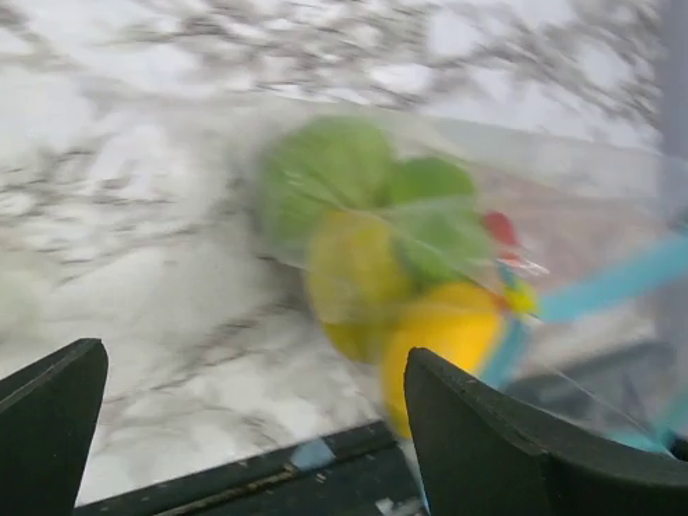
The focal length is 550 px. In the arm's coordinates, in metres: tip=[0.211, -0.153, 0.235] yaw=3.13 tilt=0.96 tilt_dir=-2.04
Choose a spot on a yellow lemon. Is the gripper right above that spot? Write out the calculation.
Yellow lemon: pixel (357, 284)
Going straight down, the gripper lands at: (74, 310)
Error right in the image ~ 0.131 m
Error up in the image ~ 0.016 m
Image right, in the arm's axes = (cos(yaw), sin(yaw)) = (cos(3.13), sin(3.13)) = (-1.000, 0.012)
Image up, in the arm's axes = (-sin(yaw), cos(yaw)) = (-0.012, -1.000)
Move = error right * image right + error up * image up = 0.131 * (-1.000, 0.012) + 0.016 * (-0.012, -1.000) = (-0.131, -0.014) m
Goal = tip + move = (0.211, -0.153) + (-0.131, -0.014) = (0.080, -0.167) m
Distance to move = sqrt((-0.131)**2 + (-0.014)**2) = 0.132 m
Lined up (within 0.02 m)? 0.132 >= 0.02, so no
